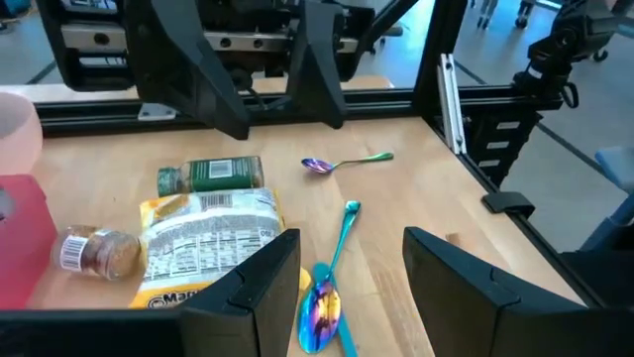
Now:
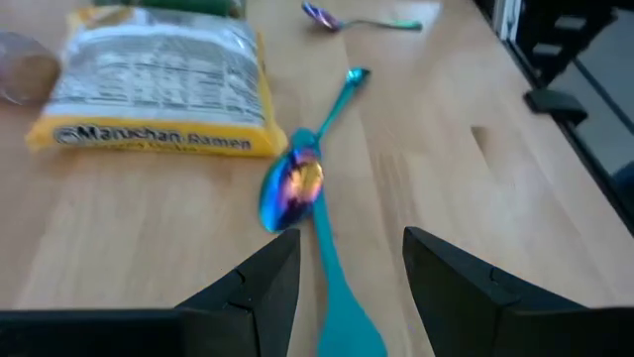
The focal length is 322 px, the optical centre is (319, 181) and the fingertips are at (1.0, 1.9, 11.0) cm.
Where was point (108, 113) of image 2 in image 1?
[184, 281]
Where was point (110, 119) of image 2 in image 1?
[186, 285]
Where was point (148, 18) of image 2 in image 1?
[201, 203]
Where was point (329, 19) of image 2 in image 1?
[323, 166]
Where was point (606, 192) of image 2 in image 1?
[558, 267]
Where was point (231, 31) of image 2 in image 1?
[258, 200]
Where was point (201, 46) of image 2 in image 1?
[241, 219]
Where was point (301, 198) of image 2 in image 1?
[328, 322]
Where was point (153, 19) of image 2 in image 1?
[204, 203]
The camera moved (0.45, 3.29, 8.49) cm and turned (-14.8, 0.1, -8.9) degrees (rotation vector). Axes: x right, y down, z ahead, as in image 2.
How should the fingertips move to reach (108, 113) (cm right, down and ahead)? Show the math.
In image 1: (184, 281)
Lens distortion: small
Without the rotation = (184, 281) rotated by (14.8, -0.1, 8.9) degrees = (181, 174)
Parallax in x = 181 − 108 = 73 px
Pixels from centre = 181 − 319 = -138 px
Depth = (focal length × move right − pixels from centre × move ahead) / parallax = (322 × 0.45 − (-138) × 8.49) / 73 = (144.9 − (-1171.62)) / 73 = 1316.52 / 73 = 18.0 cm
Right of the camera ≈ -11.9 cm
Down from the camera ≈ -3.9 cm
Offset = (right, down, depth) − fingertips = (-11.9, -3.9, 18.0) − (1.0, 1.9, 11.0) = (-12.9, -5.8, 7.0) cm
Would the fingertips close on that exact spot? no
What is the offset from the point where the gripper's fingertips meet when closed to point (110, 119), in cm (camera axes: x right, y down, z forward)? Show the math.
In image 1: (186, 285)
Lens distortion: small
Without the rotation = (186, 285) rotated by (14.8, -0.1, 8.9) degrees = (183, 178)
Parallax in x = 183 − 110 = 73 px
Pixels from centre = 183 − 319 = -136 px
Depth = (focal length × move right − pixels from centre × move ahead) / parallax = (322 × 0.45 − (-136) × 8.49) / 73 = (144.9 − (-1154.64)) / 73 = 1299.54 / 73 = 17.8 cm
Right of the camera ≈ -11.7 cm
Down from the camera ≈ -3.5 cm
Offset = (right, down, depth) − fingertips = (-11.7, -3.5, 17.8) − (1.0, 1.9, 11.0) = (-12.7, -5.4, 6.8) cm
Would the fingertips close on that exact spot? no
